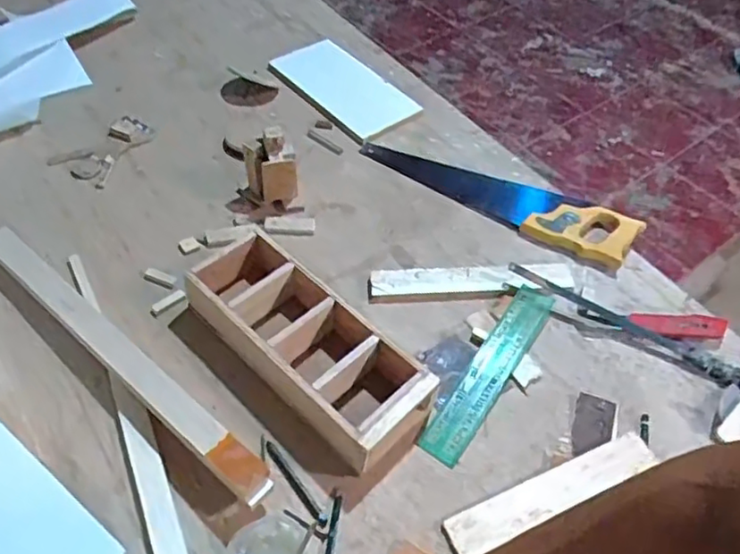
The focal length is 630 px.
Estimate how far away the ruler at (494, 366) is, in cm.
71.7
